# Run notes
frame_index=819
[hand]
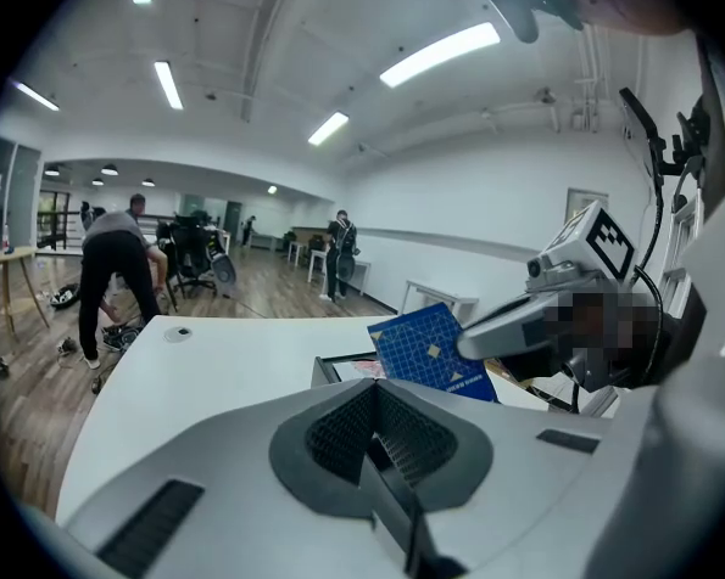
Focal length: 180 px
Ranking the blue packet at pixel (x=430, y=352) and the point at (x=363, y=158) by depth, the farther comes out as the point at (x=363, y=158).
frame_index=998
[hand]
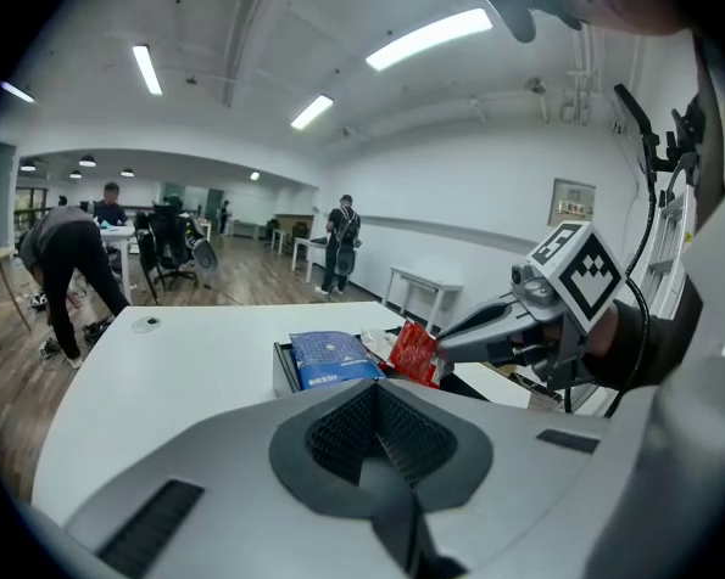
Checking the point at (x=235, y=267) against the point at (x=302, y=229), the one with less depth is the point at (x=235, y=267).
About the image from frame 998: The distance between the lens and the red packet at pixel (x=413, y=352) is eighteen centimetres.
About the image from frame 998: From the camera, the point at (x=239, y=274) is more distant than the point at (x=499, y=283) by one hundred seven centimetres.
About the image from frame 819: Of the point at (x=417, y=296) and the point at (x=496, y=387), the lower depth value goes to the point at (x=496, y=387).
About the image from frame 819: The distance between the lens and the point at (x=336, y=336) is forty-eight centimetres.
